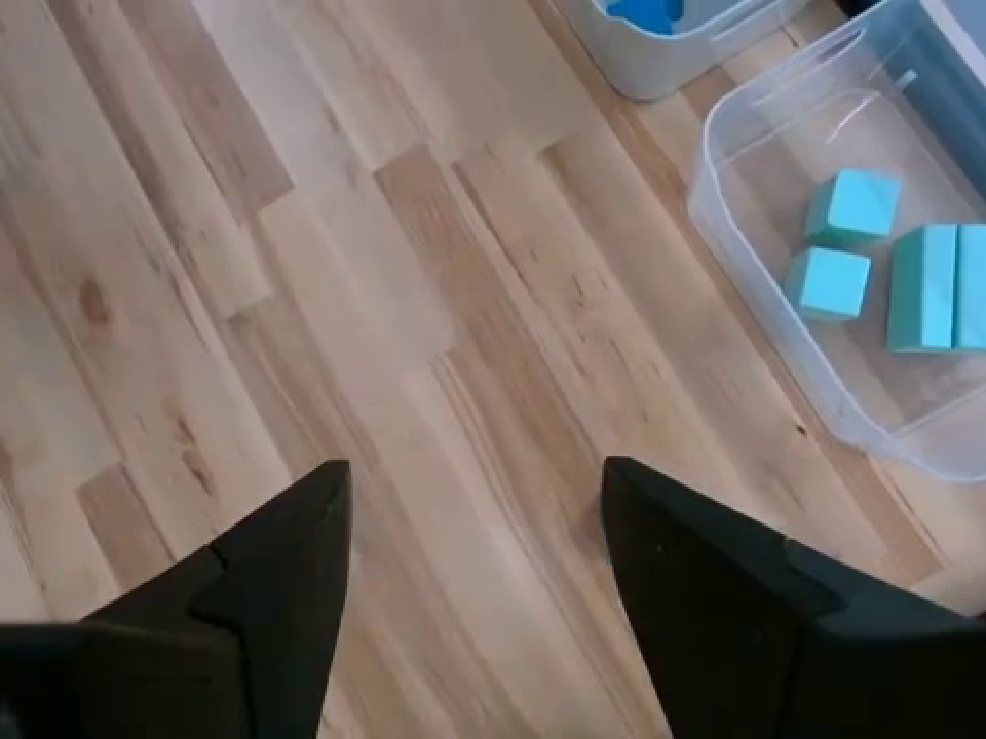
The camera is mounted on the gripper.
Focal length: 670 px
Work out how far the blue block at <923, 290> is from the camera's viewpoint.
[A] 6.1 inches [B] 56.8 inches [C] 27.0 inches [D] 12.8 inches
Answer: D
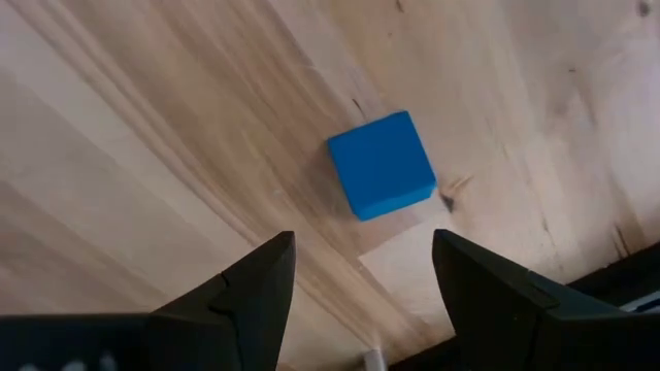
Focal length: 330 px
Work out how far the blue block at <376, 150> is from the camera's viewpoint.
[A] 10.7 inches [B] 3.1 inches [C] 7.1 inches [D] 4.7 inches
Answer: D
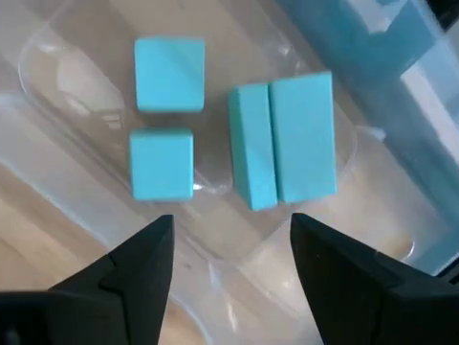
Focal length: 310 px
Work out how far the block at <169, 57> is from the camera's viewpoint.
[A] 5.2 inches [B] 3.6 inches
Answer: A
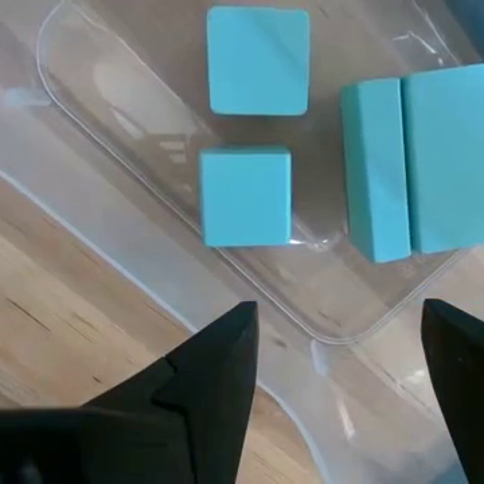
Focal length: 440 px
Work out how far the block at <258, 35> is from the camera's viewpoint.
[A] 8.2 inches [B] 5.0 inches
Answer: B
